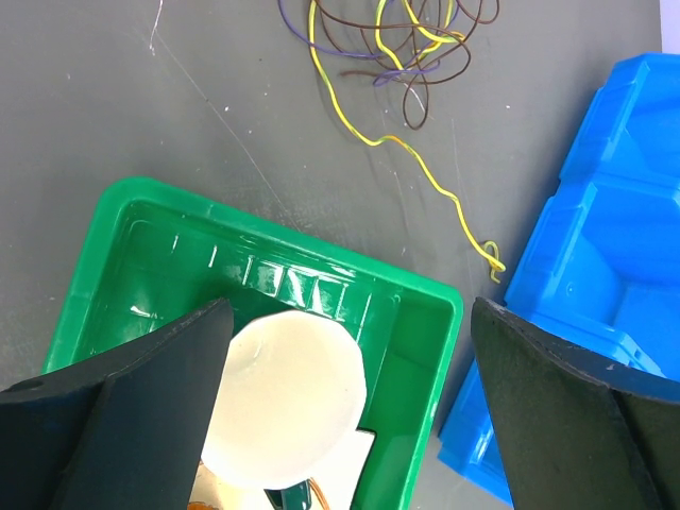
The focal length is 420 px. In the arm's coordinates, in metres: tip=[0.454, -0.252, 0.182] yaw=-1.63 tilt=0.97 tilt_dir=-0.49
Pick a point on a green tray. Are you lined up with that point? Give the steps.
Green tray: at (166, 250)
Going straight down, the gripper lands at: (235, 280)
Error right in the image ≈ -0.044 m
Error up in the image ≈ 0.021 m
Image right, in the arm's axes = (cos(yaw), sin(yaw)) = (cos(-1.63), sin(-1.63)) = (-0.059, -0.998)
Image up, in the arm's axes = (-sin(yaw), cos(yaw)) = (0.998, -0.059)
Move = error right × image right + error up × image up = -0.044 × (-0.059, -0.998) + 0.021 × (0.998, -0.059) = (0.024, 0.043) m
Goal = tip + move = (0.454, -0.252) + (0.024, 0.043) = (0.478, -0.209) m
Distance to move = √(0.024² + 0.043²) = 0.049 m
Lined up (within 0.02 m)? 0.049 ≥ 0.02, so no
